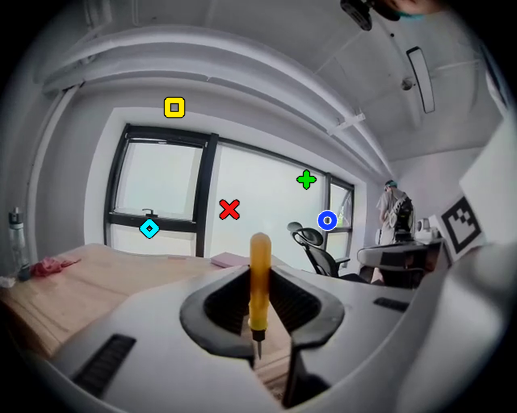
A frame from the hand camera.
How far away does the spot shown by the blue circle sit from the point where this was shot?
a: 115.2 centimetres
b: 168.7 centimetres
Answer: b
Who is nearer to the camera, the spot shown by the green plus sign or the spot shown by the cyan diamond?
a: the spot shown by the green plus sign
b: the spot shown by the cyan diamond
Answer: b
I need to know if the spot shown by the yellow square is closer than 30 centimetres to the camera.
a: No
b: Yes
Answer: a
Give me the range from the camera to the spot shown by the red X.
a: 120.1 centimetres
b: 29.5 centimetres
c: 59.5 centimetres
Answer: a
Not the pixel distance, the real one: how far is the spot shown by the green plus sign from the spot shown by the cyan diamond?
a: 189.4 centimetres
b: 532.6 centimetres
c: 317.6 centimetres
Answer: a
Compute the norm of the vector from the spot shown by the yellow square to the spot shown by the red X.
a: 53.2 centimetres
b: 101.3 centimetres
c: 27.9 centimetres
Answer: b
